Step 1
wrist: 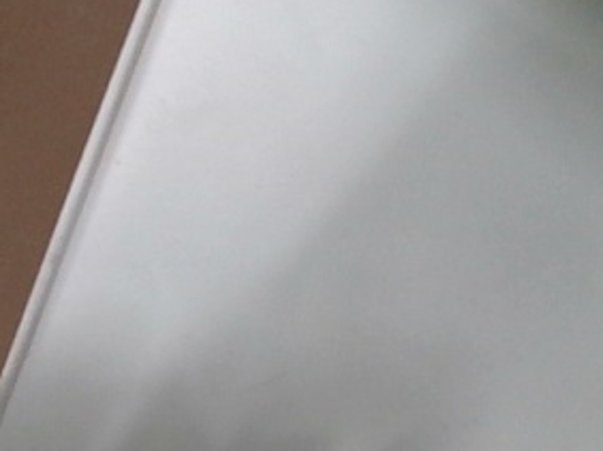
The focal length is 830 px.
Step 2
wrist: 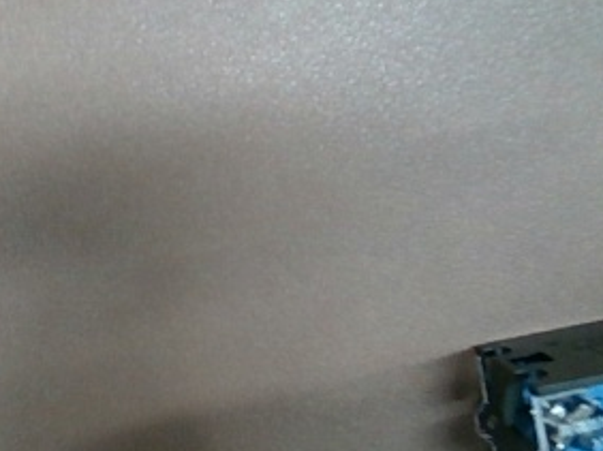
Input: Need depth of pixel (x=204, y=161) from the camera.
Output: 0.148 meters
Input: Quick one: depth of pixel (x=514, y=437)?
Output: 0.144 meters
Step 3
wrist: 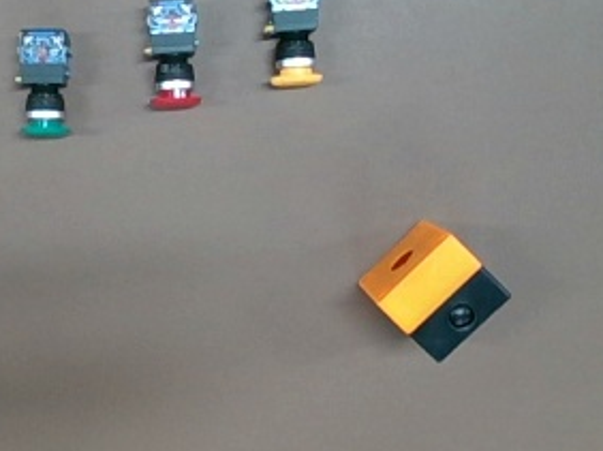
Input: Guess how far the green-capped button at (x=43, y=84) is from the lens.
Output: 0.599 meters
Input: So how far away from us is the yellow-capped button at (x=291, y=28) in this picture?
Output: 0.618 meters
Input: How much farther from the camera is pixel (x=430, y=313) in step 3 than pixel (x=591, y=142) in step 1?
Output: 0.415 meters
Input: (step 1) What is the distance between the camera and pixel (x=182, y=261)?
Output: 0.186 meters
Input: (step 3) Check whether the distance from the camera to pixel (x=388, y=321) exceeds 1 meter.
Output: No
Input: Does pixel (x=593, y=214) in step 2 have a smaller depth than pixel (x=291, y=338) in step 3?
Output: Yes
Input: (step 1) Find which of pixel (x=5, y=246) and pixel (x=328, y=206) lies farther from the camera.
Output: Pixel (x=5, y=246)
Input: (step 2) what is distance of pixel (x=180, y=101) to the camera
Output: 0.146 meters
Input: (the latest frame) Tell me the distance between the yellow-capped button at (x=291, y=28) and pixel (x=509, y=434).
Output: 0.378 meters
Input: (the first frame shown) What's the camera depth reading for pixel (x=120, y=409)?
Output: 0.187 meters
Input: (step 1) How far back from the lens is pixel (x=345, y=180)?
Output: 0.189 meters
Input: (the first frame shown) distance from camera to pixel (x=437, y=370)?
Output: 0.195 meters
